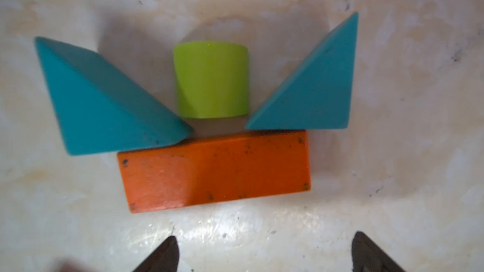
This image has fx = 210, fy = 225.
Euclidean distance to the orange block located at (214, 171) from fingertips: 0.041 m.
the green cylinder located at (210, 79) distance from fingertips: 0.077 m.
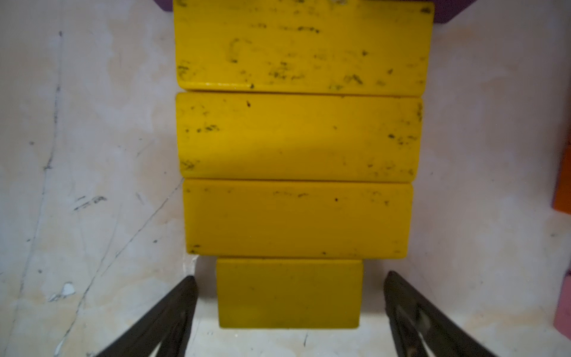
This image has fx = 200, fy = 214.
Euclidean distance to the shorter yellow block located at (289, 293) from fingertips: 0.012 m.
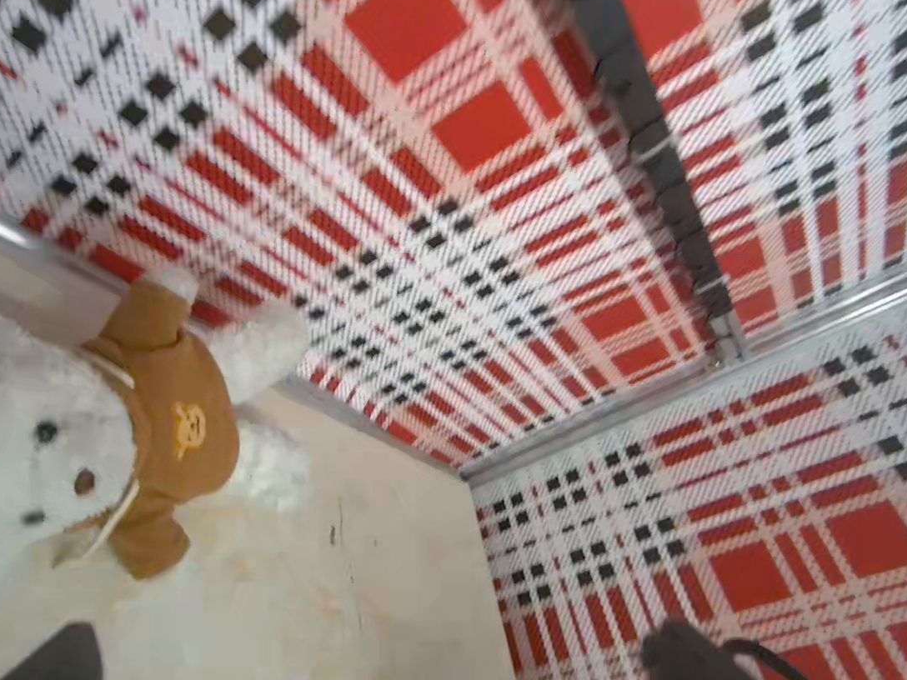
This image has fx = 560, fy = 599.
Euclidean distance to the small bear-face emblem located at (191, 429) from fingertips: 0.335 m.
